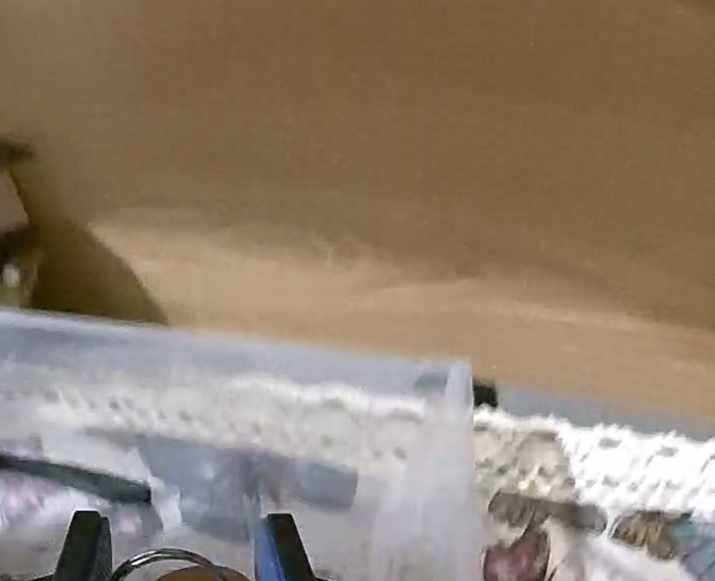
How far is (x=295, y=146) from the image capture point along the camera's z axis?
29.3cm

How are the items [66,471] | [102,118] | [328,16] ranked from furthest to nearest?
[102,118], [328,16], [66,471]

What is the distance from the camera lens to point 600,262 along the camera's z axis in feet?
1.01

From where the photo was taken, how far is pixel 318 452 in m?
0.26

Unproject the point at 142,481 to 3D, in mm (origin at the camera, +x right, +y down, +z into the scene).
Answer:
(-85, 77, 236)

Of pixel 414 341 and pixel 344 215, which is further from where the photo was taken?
pixel 414 341

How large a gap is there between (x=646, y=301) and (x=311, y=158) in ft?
0.62

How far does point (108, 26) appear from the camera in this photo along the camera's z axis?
264 millimetres

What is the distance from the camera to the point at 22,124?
288mm

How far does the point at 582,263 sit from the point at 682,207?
63 millimetres

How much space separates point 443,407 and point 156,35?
20.6 cm

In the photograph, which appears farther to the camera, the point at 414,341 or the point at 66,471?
the point at 414,341

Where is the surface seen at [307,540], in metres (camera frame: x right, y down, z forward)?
(-0.016, 0.093, 0.224)

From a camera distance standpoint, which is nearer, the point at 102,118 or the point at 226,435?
the point at 226,435

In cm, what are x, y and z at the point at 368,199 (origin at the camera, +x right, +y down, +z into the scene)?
(0.6, -4.4, 30.4)

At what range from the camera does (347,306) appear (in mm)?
333

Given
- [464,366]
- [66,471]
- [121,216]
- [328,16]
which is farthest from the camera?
[121,216]

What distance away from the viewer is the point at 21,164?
299 millimetres

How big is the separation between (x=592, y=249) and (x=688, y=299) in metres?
0.07

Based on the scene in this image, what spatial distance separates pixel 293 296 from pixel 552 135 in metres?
0.16

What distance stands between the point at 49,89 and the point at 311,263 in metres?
0.16

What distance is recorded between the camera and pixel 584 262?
31.0cm

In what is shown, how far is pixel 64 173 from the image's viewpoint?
11.92 inches
